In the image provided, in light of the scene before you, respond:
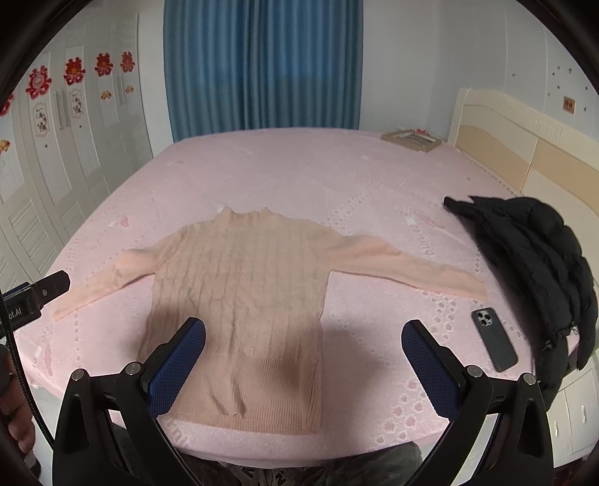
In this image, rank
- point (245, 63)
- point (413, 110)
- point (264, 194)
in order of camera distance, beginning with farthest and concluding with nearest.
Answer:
1. point (413, 110)
2. point (245, 63)
3. point (264, 194)

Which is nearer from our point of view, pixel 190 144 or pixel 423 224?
pixel 423 224

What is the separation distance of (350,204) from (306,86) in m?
1.735

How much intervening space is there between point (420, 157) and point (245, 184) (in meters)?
0.957

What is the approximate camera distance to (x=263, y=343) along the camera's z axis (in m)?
0.338

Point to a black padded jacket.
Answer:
(532, 254)

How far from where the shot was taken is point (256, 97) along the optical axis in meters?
1.701

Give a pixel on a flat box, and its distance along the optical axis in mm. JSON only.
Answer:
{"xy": [412, 140], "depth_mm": 1319}

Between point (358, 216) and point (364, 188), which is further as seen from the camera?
point (364, 188)

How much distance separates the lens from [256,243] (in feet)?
1.722

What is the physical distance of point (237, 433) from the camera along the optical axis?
0.233 m

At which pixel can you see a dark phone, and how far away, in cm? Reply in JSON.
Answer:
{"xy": [494, 338], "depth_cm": 31.6}

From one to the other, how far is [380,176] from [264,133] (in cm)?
91.2

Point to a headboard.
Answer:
(524,142)

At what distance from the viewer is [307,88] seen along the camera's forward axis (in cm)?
171.2

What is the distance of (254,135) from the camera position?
1.312m

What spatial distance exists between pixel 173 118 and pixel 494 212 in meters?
2.618

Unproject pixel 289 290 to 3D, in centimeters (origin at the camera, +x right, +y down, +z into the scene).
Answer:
(-2.8, 6.6, 42.0)

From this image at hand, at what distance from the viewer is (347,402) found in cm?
27.4

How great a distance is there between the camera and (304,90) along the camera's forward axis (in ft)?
5.666

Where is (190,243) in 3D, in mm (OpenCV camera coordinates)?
(-285, -28, 527)
